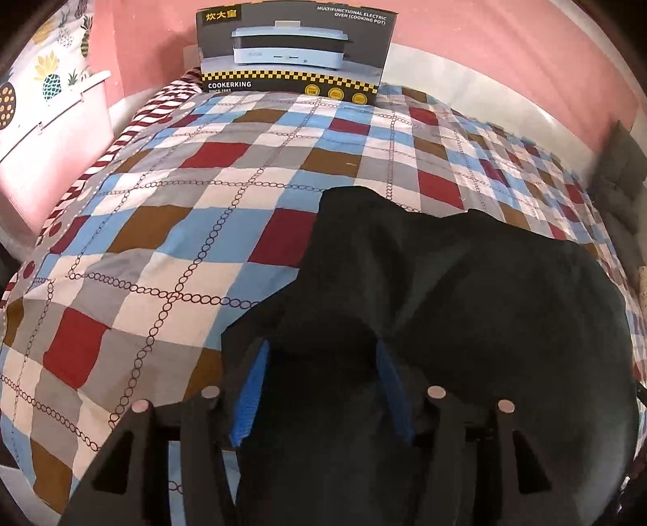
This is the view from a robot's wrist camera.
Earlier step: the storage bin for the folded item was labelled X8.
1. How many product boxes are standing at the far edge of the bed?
Just one
2. Depth estimate for the large black garment near x=465, y=283, please. In millimeters, please. Roughly is fine. Number only.
140
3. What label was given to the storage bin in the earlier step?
The storage bin was labelled X8.
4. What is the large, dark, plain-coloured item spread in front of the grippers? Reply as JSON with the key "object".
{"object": "black cloth or garment"}
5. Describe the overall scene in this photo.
A bed is covered with a multicoloured checked spread in blue, red, brown, grey and white. A large black piece of fabric lies in the foreground near two dark grippers, and a boxed cooking appliance stands at the far side. Pink surfaces are visible behind the bed.
